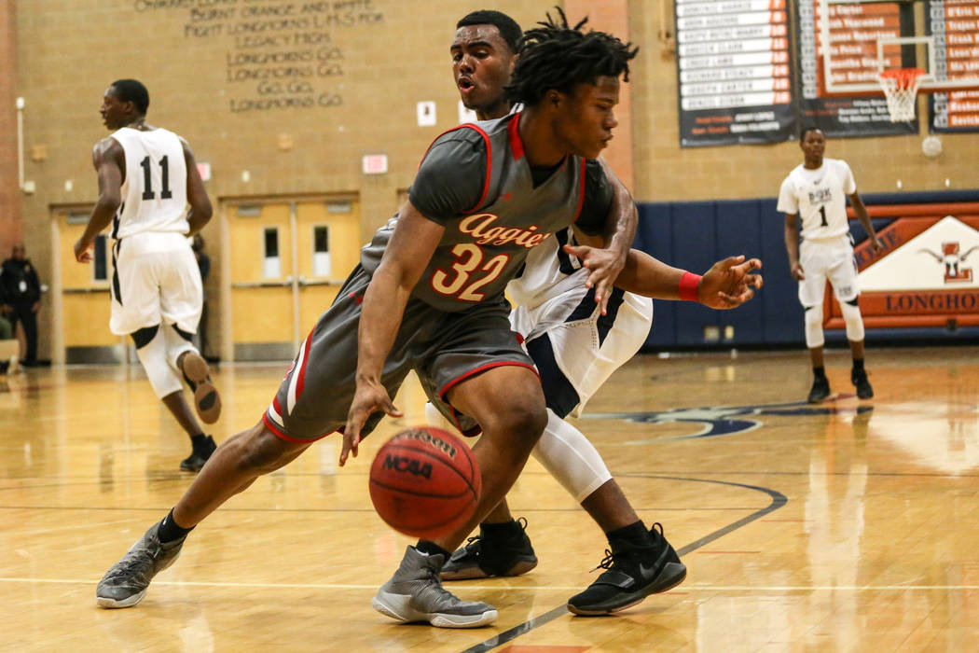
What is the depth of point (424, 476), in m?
2.93
